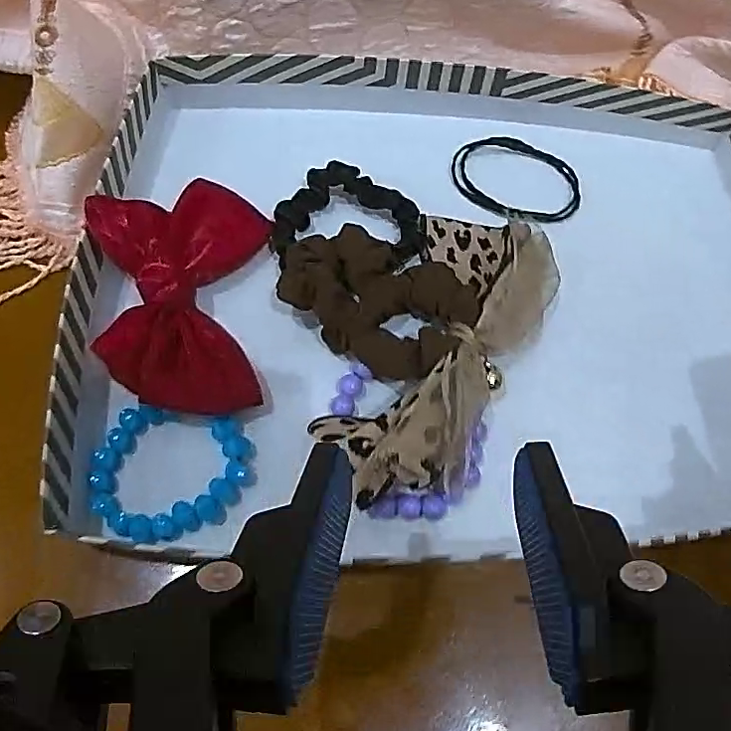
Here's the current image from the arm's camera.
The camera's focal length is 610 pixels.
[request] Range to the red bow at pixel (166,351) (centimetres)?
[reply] 21.2 cm
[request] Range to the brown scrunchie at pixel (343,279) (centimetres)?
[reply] 23.9 cm
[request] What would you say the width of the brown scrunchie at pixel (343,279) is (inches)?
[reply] 1.8 in
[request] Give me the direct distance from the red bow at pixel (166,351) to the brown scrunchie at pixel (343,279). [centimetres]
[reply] 7.5 cm
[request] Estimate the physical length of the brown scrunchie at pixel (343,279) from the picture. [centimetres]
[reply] 7.7 cm
